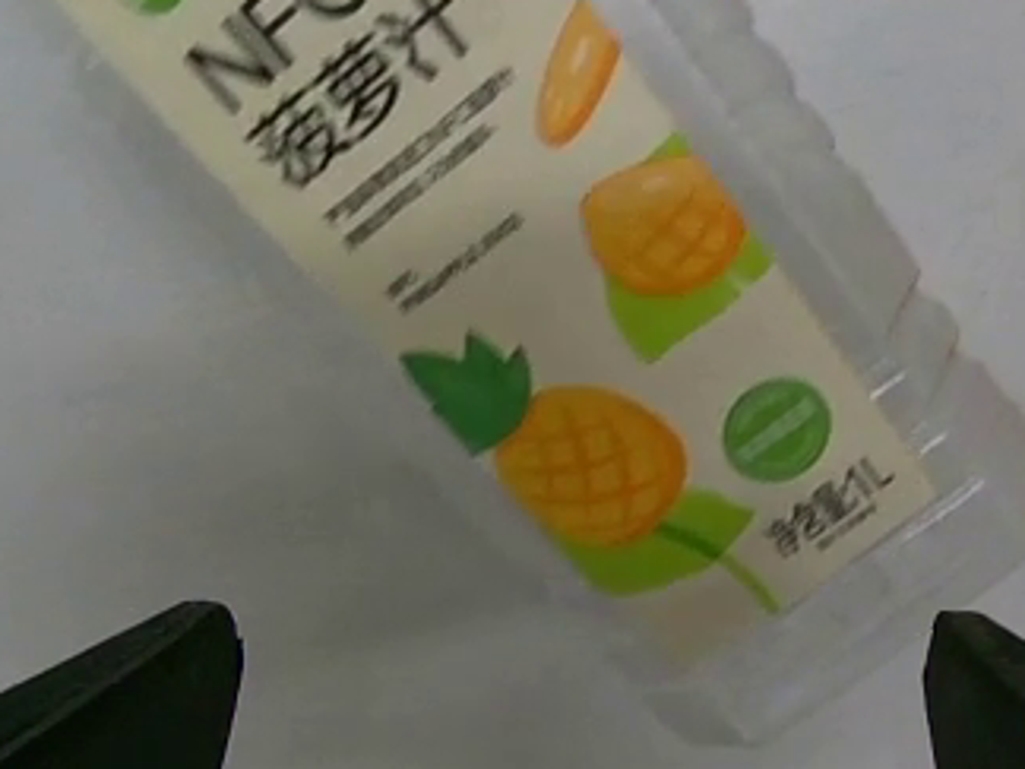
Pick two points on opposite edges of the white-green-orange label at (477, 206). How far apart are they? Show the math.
Real size ~ 4.9 cm
Edge pixels: (354, 312), (635, 71)
Size in the image = sqrt((635 - 354)**2 + (312 - 71)**2) = 370 px
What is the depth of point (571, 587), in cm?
19.9
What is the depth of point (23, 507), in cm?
25.3
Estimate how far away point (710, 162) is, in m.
0.169
